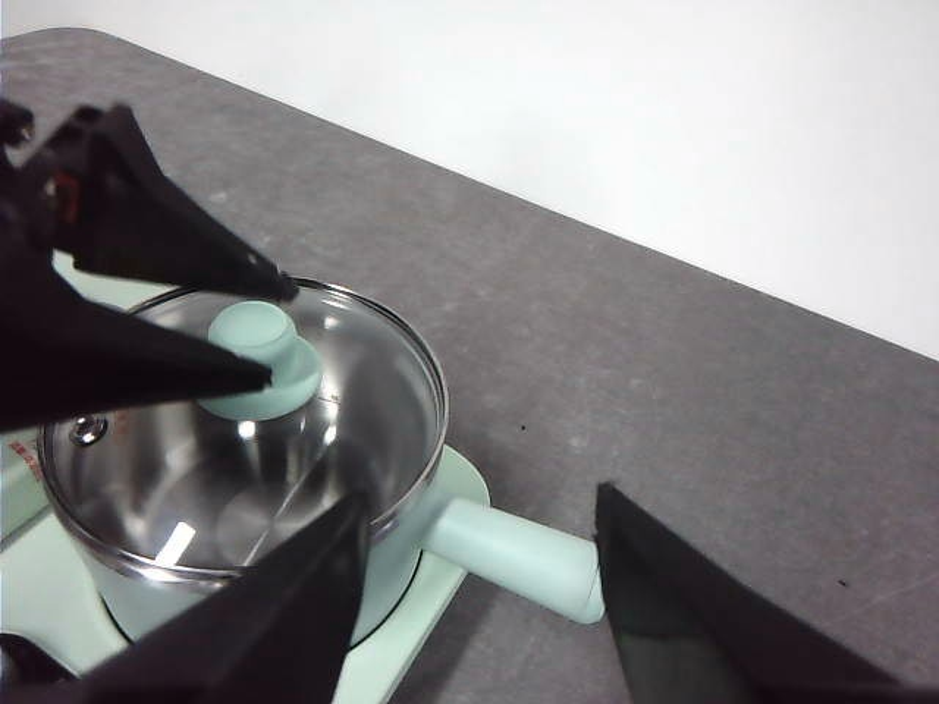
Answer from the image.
If the end effector travels 9.2 centimetres straight along where it's pointed, does it stop short of the lid at 368,382?
Yes

how far left-right is the lid at 368,382 relative to the hand
Answer in centimetres. No need to be exact.
5 to the left

